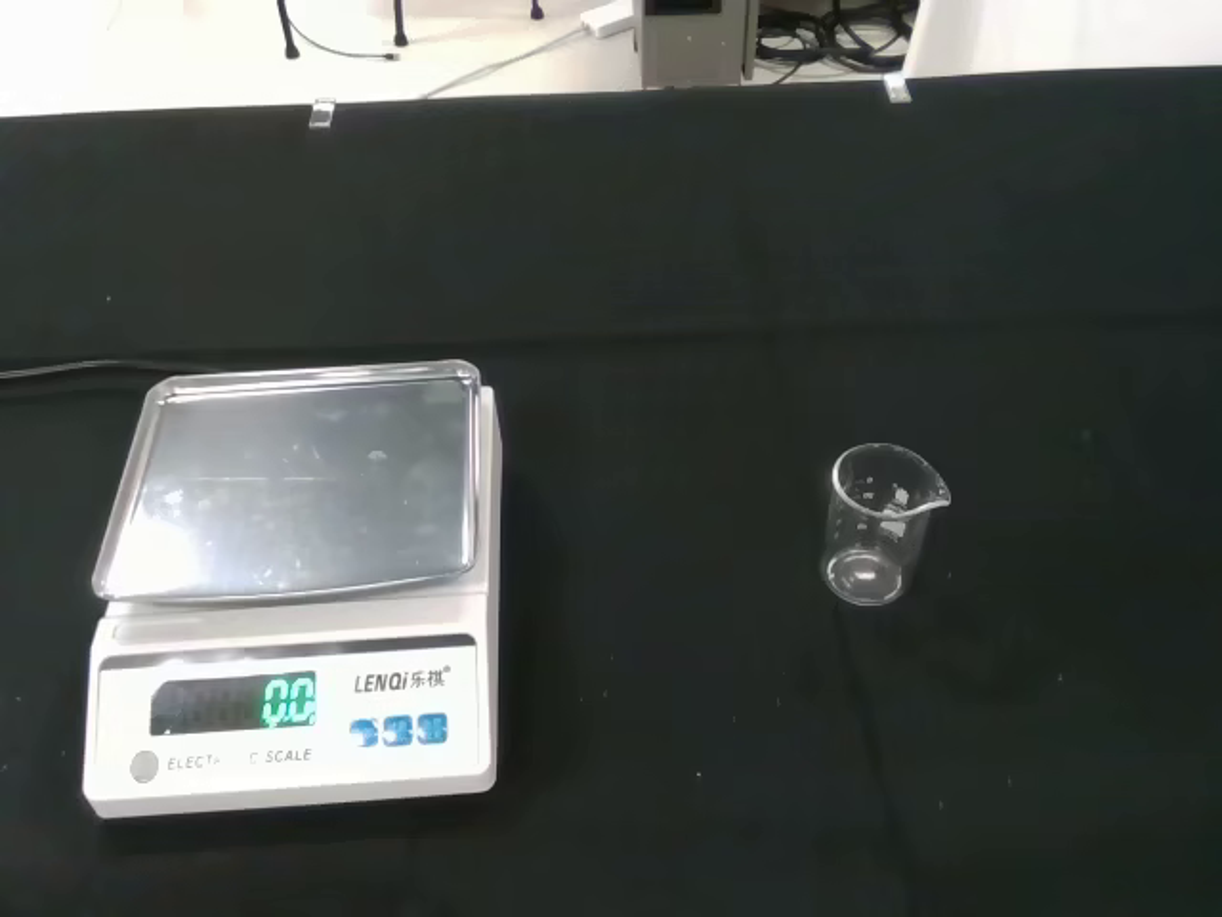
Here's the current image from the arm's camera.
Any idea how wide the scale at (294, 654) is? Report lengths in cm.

19.0cm

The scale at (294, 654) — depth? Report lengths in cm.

56.3cm

